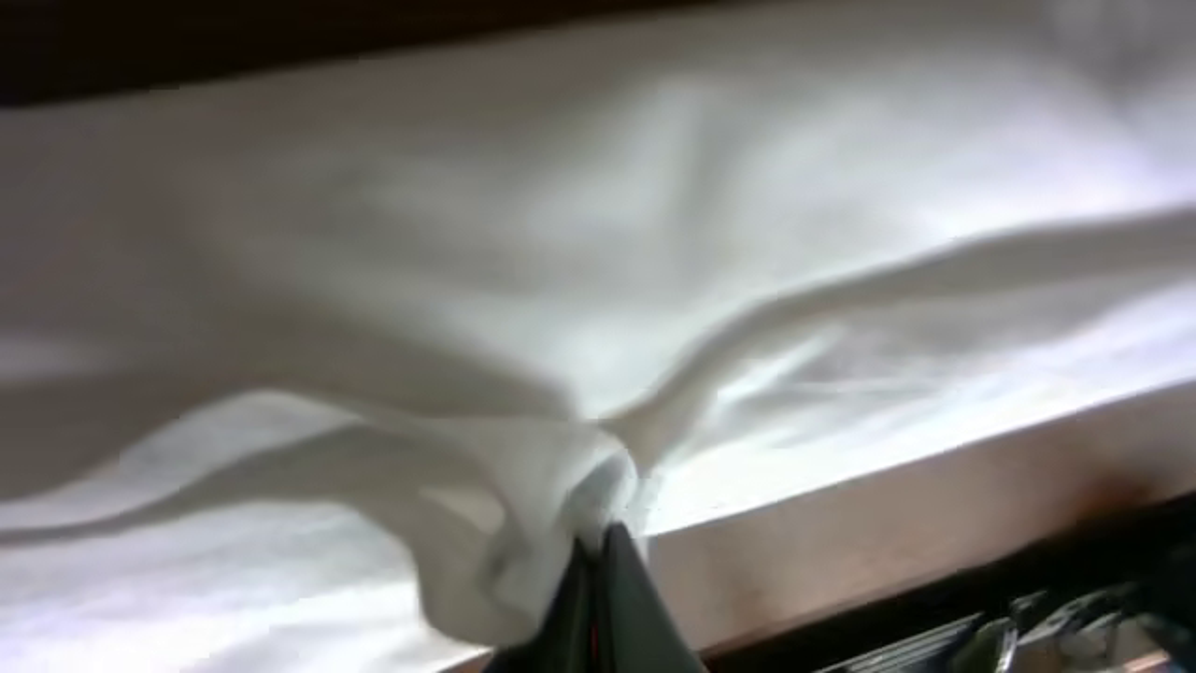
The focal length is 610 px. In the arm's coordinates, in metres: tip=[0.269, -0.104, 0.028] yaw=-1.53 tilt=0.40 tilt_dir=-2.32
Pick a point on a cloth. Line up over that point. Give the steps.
Cloth: pixel (458, 301)
Going straight down, the gripper lands at: (536, 363)
Offset right in the picture ≈ -0.013 m
Offset up in the picture ≈ 0.017 m
Picture right, in the arm's axes = (cos(yaw), sin(yaw)) = (cos(-1.53), sin(-1.53)) = (0.041, -0.999)
Picture up, in the arm's axes = (-sin(yaw), cos(yaw)) = (0.999, 0.041)
Move = offset right × picture right + offset up × picture up = -0.013 × (0.041, -0.999) + 0.017 × (0.999, 0.041) = (0.016, 0.014) m
New position = tip + move = (0.269, -0.104) + (0.016, 0.014) = (0.285, -0.090) m
Distance to move = √(0.016² + 0.014²) = 0.021 m
Lined up before the move (within 0.02 m)? 0.021 ≥ 0.02, so no
